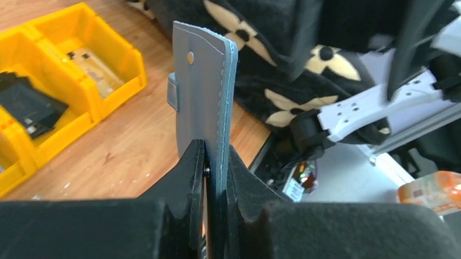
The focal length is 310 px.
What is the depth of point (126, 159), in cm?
50.9
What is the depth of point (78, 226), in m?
0.033
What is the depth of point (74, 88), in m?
0.461
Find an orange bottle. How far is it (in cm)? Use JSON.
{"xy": [443, 190], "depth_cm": 74.4}
